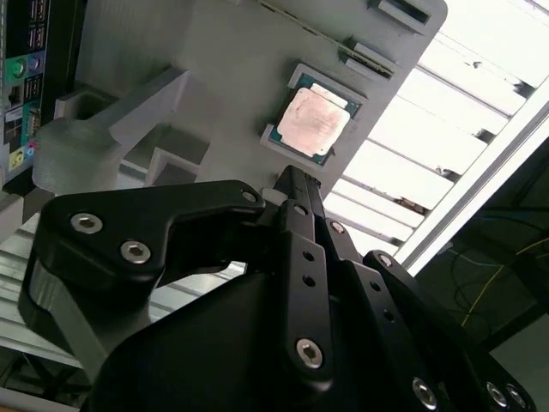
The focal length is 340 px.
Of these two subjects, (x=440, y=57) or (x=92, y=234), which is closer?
(x=92, y=234)

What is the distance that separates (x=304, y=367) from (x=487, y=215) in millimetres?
1318

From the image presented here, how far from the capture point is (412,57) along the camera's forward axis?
0.232m

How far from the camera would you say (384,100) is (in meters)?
0.249

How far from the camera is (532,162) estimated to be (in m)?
1.067

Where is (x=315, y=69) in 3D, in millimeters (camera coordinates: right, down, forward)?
(30, -95, 240)

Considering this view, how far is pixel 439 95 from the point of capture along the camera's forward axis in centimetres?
25.3

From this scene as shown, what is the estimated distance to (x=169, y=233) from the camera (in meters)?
0.088

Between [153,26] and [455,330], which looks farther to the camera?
[153,26]

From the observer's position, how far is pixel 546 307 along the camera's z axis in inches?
46.20

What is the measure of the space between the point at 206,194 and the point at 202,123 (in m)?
0.172

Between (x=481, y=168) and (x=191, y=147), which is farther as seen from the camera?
(x=481, y=168)

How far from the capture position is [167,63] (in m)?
0.243

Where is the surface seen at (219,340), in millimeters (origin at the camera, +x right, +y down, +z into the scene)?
(-11, 27, 68)

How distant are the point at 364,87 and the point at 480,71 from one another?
85mm

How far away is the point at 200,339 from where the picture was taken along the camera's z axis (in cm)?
6.6

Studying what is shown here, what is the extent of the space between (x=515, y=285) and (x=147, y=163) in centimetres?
162.7

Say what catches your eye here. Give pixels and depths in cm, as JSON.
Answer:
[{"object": "cpu", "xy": [315, 123], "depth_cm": 24.6}]
